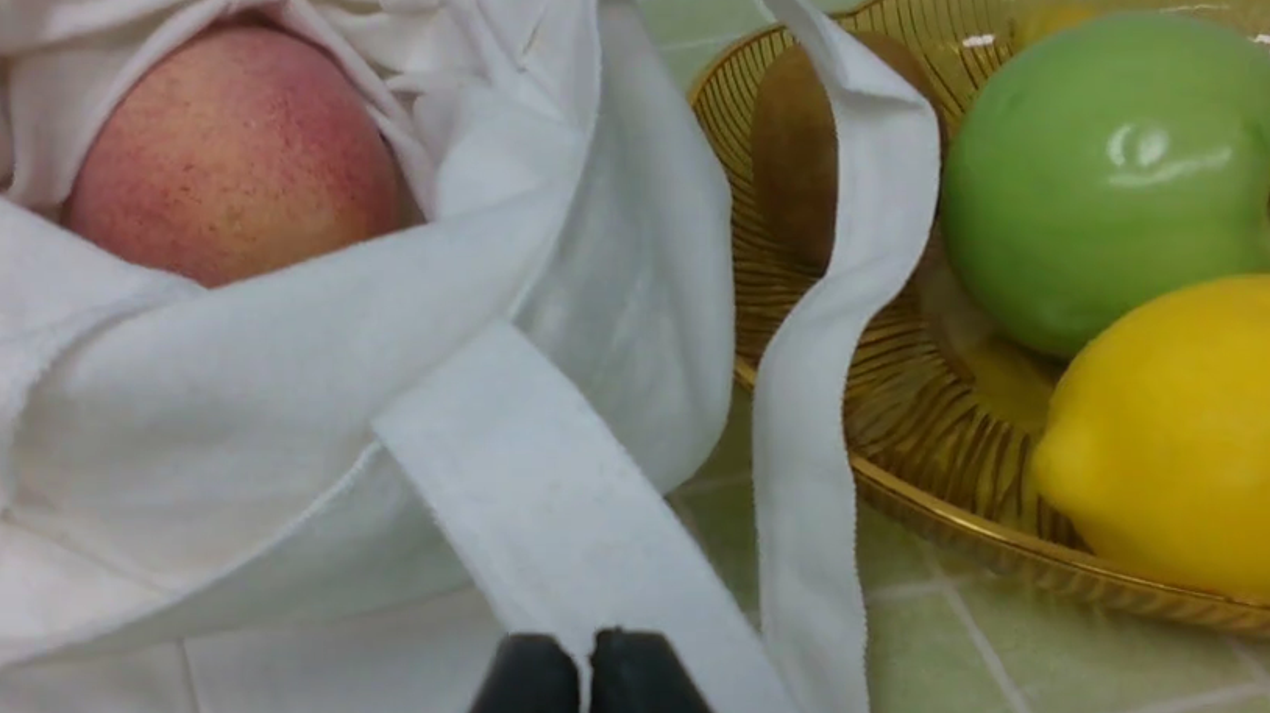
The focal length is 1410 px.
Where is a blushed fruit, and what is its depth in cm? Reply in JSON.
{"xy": [236, 152], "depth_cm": 31.0}
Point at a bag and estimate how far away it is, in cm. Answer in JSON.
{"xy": [17, 401], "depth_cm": 17.9}
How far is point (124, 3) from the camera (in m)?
0.31
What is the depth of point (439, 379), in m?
0.19
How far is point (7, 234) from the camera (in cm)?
20.2
